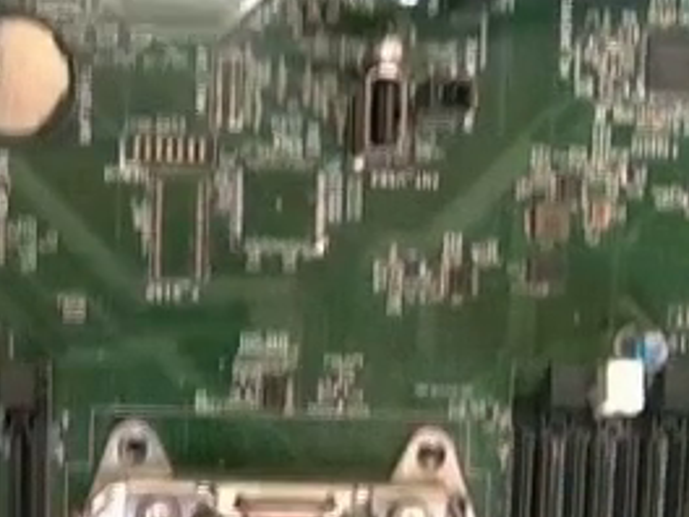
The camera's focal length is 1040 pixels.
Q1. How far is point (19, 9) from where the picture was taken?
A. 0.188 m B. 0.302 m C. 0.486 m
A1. A.

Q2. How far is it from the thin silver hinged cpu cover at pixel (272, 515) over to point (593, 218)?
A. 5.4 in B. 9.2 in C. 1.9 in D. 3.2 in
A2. D.

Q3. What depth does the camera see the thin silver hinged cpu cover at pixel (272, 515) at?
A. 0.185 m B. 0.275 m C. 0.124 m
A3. A.

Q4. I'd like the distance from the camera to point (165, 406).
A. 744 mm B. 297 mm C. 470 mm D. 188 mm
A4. D.

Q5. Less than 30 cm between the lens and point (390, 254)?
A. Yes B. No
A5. A.

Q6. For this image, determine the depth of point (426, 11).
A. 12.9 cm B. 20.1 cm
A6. B.

